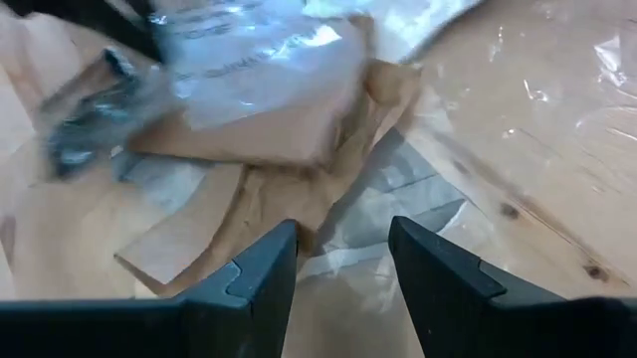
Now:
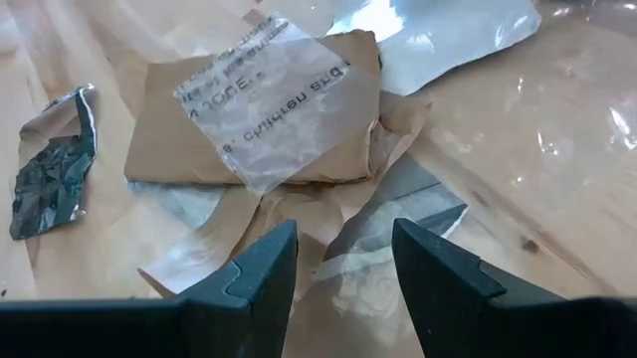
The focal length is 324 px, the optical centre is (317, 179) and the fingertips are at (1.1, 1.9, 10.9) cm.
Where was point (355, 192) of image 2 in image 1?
[341, 172]
